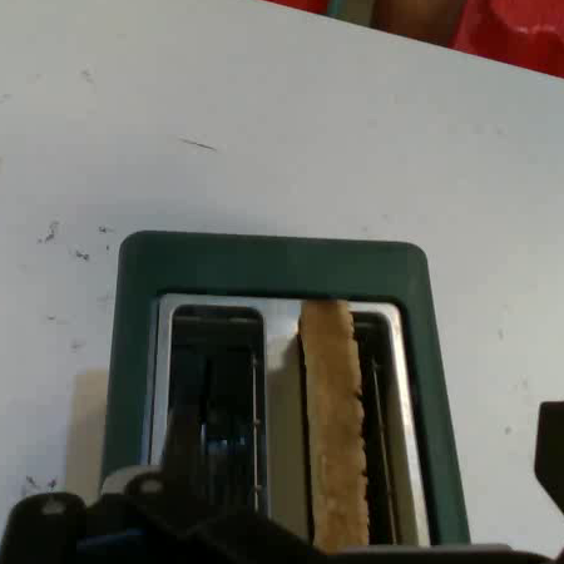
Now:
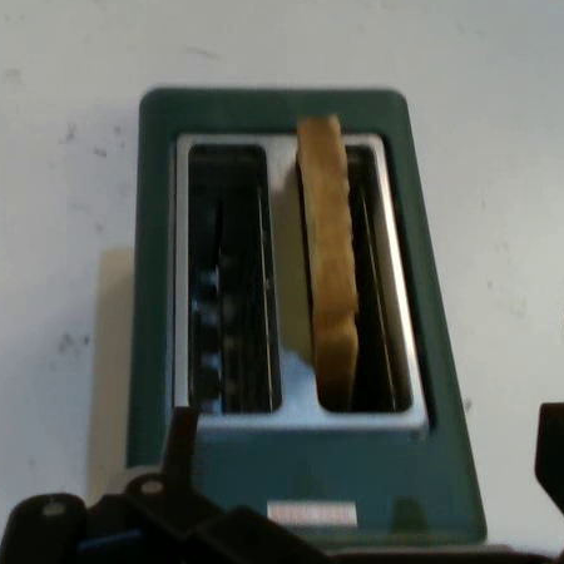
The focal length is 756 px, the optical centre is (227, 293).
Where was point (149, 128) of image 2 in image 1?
[129, 283]
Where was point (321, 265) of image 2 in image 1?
[326, 518]
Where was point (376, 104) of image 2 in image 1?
[391, 263]
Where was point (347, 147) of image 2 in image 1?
[357, 318]
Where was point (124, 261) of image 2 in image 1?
[101, 386]
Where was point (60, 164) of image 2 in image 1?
[37, 269]
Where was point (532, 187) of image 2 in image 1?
[553, 312]
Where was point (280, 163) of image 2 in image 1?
[278, 334]
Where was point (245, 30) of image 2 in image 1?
[245, 122]
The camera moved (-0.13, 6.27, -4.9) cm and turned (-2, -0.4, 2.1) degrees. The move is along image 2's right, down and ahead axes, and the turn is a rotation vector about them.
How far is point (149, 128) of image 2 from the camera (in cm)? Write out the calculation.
In image 1: (129, 283)
Lens distortion: small
Corrected for the turn = (129, 283) rotated by (2, 0.4, -2.1) degrees = (133, 260)
Disparity in y = 260 - 128 = 132 px
Pixels from centre = 260 - 293 = -33 px
Depth = (focal length * move down - pixels from centre * move ahead) / disparity = (756 * 6.27 - (-33) * (-4.9)) / 132 = (4740.12 - 161.7) / 132 = 4578.42 / 132 = 34.7 cm
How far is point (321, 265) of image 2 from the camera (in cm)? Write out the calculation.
In image 1: (326, 518)
Lens distortion: small
Corrected for the turn = (326, 518) rotated by (2, 0.4, -2.1) degrees = (338, 486)
Disparity in y = 486 - 265 = 221 px
Pixels from centre = 486 - 293 = 193 px
Depth = (focal length * move down - pixels from centre * move ahead) / disparity = (756 * 6.27 - 193 * (-4.9)) / 221 = (4740.12 - (-945.7)) / 221 = 5685.82 / 221 = 25.7 cm
